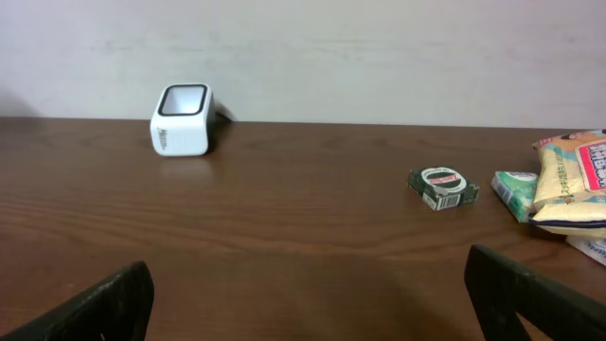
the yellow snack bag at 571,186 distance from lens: 33.1 cm
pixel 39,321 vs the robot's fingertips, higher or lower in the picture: lower
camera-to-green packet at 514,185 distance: 37.7 cm
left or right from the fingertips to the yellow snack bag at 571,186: right
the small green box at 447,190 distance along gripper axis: 26.0 cm
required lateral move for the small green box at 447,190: right
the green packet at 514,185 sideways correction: 26.4 cm to the right
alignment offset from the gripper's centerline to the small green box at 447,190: 17.9 cm to the right; 10.9 cm down
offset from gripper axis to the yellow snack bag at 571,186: 29.3 cm to the right; 8.3 cm down
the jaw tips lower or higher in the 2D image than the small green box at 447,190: lower
